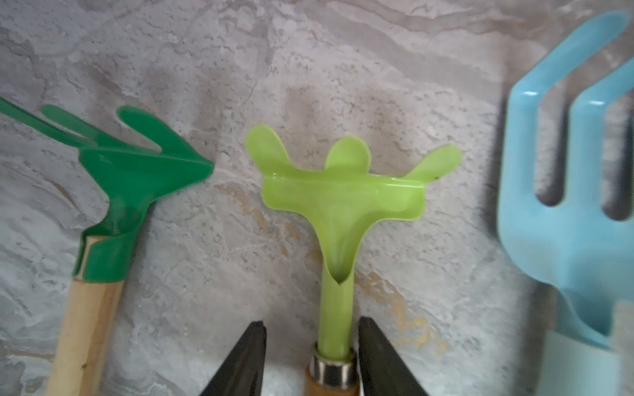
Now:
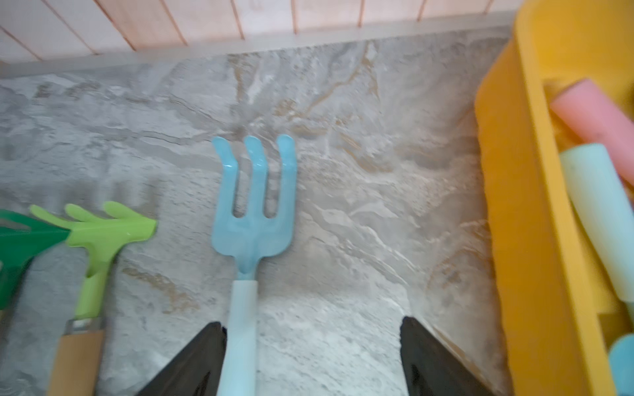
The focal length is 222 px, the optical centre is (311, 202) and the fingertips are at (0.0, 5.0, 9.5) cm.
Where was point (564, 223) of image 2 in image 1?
out of view
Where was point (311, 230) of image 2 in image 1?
out of view
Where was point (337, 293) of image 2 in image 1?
out of view
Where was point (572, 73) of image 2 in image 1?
out of view
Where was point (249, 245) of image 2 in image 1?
[581, 268]
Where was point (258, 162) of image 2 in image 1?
[593, 100]
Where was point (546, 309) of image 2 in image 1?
out of view
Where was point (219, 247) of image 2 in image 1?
[519, 262]
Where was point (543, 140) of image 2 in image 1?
out of view
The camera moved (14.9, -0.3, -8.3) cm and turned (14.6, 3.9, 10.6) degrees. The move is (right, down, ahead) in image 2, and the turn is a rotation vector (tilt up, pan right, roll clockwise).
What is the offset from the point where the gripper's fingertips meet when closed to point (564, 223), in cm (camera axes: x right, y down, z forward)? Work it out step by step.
Match in image 1: out of view, so can't triangulate
Depth by eye ≈ 9.9 cm
Right of the camera = (x − centre x) × depth / focal length = (564 − 311) × 9.9 / 222 = 11.3 cm
Down from the camera = (y − centre y) × depth / focal length = (223 − 202) × 9.9 / 222 = 0.9 cm
From the fingertips = (right, down, depth) − fingertips = (11.3, 0.9, 9.9) − (0.0, 5.0, 9.5) = (11.3, -4.1, 0.4) cm
Would closing now pinch that exact spot? no
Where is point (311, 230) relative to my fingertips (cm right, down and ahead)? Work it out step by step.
Match in image 1: out of view, so can't triangulate
Depth by eye ≈ 17.7 cm
Right of the camera = (x − centre x) × depth / focal length = (311 − 311) × 17.7 / 222 = 0.0 cm
Down from the camera = (y − centre y) × depth / focal length = (230 − 202) × 17.7 / 222 = 2.2 cm
From the fingertips = (right, down, depth) − fingertips = (0.0, 2.2, 17.7) − (0.0, 5.0, 9.5) = (0.0, -2.8, 8.2) cm
Would closing now pinch that exact spot? no
